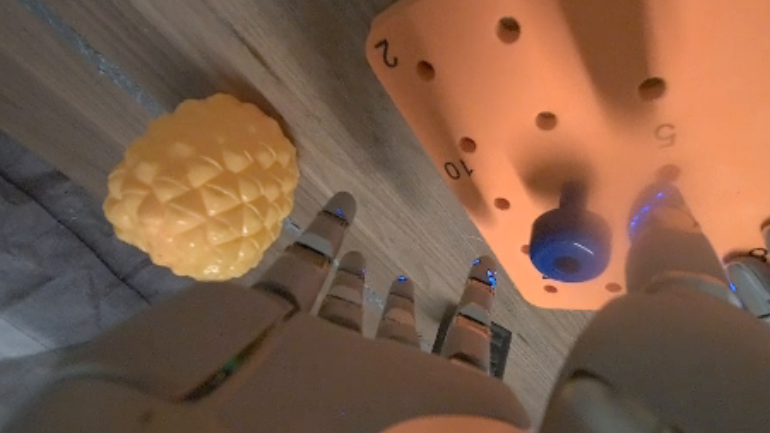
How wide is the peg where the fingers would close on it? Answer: about 3.1 centimetres
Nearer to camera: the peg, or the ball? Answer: the peg
